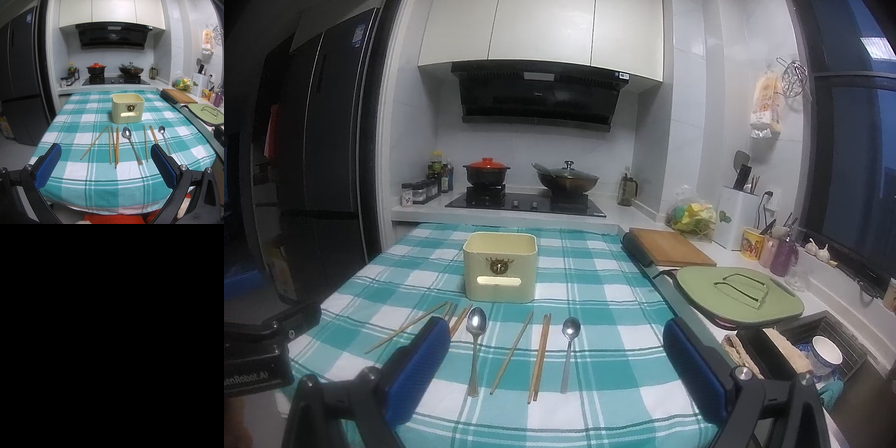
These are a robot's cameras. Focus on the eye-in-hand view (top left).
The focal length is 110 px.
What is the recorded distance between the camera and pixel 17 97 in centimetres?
89.2

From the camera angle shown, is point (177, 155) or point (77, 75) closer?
point (177, 155)

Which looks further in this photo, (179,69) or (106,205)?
(179,69)

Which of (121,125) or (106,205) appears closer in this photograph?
(106,205)

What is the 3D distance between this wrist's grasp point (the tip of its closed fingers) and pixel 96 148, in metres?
0.306

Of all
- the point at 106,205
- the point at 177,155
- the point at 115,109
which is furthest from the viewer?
the point at 115,109

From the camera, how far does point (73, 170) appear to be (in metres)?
0.307

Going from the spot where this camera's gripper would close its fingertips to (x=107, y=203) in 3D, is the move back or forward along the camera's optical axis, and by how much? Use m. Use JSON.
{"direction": "forward", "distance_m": 0.086}

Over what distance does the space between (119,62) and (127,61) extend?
122 millimetres

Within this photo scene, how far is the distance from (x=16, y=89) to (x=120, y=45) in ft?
4.756

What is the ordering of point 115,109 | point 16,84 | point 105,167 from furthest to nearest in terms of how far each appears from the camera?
1. point 16,84
2. point 115,109
3. point 105,167

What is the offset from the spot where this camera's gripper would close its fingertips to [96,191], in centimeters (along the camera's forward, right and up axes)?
(11.5, -3.3, -19.5)

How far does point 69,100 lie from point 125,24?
1.029m

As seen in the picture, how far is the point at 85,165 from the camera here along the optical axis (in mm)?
333

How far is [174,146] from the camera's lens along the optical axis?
1.324 ft

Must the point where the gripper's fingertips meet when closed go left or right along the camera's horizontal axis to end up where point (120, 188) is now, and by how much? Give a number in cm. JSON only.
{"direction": "right", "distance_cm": 3.8}

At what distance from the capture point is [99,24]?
0.869m

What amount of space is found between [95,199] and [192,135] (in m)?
0.543

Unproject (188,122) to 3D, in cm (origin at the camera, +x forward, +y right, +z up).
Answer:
(56.5, 50.7, -6.1)

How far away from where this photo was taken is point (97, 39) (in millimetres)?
1126

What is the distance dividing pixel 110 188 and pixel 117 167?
0.081 metres

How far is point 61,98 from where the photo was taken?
3.362ft

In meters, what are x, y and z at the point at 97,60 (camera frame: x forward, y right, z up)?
(1.400, -0.201, 0.755)

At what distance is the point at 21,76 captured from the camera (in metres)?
0.792

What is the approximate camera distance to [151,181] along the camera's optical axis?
0.883 ft

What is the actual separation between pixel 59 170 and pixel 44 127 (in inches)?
40.08

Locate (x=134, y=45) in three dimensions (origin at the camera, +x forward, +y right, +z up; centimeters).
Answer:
(124.6, 33.1, 91.5)
